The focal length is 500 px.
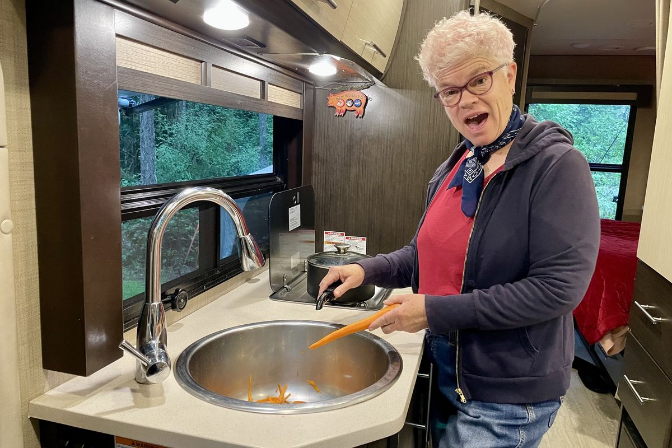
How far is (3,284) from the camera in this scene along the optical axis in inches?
32.2

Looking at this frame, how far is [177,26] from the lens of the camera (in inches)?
48.6

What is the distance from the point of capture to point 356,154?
85.0 inches

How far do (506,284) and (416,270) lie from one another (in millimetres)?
369

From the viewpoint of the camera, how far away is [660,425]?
1.68m

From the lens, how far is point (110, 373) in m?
1.10

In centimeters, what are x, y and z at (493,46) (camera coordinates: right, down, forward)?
(35, -39, 109)

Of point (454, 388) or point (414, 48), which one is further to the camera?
point (414, 48)

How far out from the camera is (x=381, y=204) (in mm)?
2160

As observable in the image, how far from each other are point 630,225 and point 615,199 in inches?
49.4

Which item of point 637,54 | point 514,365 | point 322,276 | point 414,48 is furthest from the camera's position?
point 637,54

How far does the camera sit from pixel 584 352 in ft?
11.8

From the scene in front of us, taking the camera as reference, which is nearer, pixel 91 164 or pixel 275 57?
pixel 91 164

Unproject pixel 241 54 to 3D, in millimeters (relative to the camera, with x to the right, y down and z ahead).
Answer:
(-296, -529, 1545)

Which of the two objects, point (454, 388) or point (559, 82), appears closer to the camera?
point (454, 388)

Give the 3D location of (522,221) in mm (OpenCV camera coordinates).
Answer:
(397, -5, 1054)

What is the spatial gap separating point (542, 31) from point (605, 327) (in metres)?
2.70

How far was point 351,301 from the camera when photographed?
1.66 meters

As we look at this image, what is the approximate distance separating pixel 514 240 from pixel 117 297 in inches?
33.5

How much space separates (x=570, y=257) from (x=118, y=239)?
93 cm

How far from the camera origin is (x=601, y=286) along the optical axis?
3008 millimetres

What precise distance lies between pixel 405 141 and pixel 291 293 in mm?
811

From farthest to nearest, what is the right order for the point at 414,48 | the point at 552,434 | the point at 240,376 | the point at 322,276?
the point at 552,434, the point at 414,48, the point at 322,276, the point at 240,376
